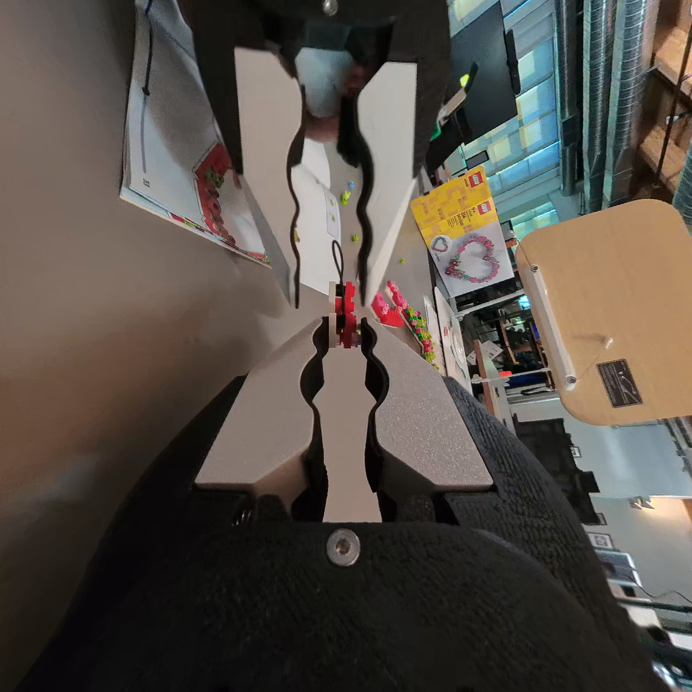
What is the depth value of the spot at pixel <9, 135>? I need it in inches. approx. 3.9 inches
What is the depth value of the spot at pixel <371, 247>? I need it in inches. approx. 5.5 inches
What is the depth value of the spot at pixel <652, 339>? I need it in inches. approx. 17.5 inches
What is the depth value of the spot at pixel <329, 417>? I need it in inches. approx. 8.0 inches
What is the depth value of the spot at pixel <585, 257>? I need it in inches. approx. 19.1 inches
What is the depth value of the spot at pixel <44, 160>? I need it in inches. approx. 4.1 inches
